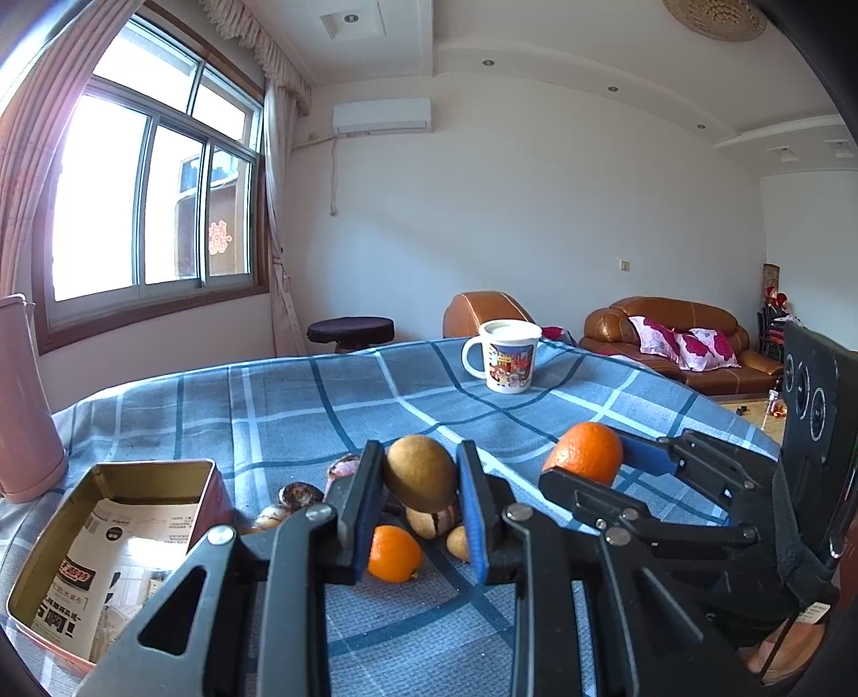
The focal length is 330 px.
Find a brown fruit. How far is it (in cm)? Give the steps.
Pixel: (418, 465)
Edges: (392, 444), (450, 503)
Size in pixels = √((450 - 392)² + (503 - 444)²) = 83 px
Actual size ≈ 2.8 cm
Distance from the camera = focal length × actual size / size in pixels = 330 × 2.8 / 83 = 11.1 cm
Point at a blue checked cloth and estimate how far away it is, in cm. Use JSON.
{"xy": [272, 422], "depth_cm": 37.5}
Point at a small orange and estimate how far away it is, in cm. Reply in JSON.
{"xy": [394, 553], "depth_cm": 17.3}
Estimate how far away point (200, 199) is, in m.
1.37
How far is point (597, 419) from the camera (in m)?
0.39
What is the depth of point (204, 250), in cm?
148.5
